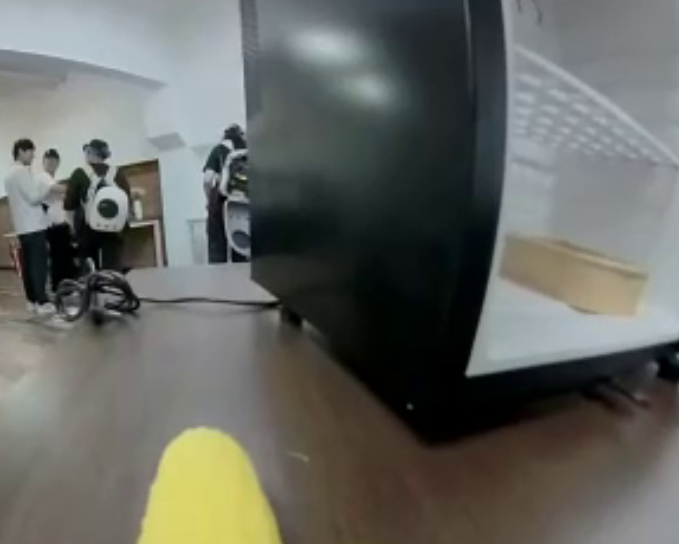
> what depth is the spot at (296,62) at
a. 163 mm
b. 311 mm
b
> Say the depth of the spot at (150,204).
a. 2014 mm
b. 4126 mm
b
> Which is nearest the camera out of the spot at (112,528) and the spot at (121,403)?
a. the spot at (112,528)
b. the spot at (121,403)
a
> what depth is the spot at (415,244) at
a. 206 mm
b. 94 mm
a
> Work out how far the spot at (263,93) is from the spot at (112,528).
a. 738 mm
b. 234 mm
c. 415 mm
c
